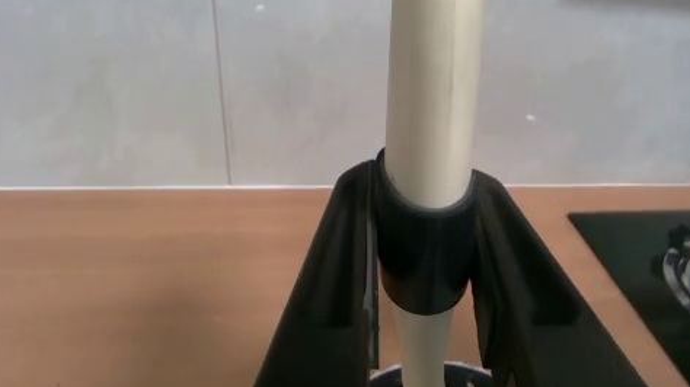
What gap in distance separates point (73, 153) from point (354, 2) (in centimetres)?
40.0

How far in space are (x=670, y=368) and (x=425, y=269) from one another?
52.0cm

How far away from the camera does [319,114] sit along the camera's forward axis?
2.111 ft

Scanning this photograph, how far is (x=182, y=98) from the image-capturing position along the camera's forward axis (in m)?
0.605

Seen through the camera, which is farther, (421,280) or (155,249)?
(155,249)

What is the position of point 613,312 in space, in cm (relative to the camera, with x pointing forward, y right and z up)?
(53.1, 31.7, -14.0)

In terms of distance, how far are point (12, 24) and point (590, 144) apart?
0.786 m

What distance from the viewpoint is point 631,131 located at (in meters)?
0.744

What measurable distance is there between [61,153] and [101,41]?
165 millimetres

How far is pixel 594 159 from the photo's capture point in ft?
2.526

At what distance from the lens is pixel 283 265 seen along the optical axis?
0.573 metres

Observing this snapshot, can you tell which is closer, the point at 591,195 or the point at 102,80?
the point at 102,80

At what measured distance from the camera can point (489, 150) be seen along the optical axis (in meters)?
0.721

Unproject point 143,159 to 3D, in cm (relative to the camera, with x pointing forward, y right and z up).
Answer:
(65.1, -26.3, 4.5)

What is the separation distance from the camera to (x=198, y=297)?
523 millimetres

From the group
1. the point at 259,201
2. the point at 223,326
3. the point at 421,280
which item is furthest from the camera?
the point at 259,201

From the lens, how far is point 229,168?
67.6 centimetres
